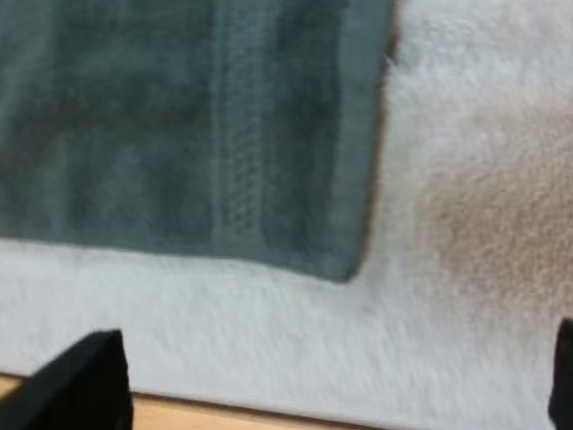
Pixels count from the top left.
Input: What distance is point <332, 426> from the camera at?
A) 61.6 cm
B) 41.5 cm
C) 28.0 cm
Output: C)
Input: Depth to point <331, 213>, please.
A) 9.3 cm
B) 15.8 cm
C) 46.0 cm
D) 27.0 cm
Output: D)
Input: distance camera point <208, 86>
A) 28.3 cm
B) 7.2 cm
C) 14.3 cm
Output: A)
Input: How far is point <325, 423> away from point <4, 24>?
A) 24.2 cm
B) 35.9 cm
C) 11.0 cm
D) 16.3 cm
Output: A)
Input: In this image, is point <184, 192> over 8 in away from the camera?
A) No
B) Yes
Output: B)
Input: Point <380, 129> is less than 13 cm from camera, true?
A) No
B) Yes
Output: A)
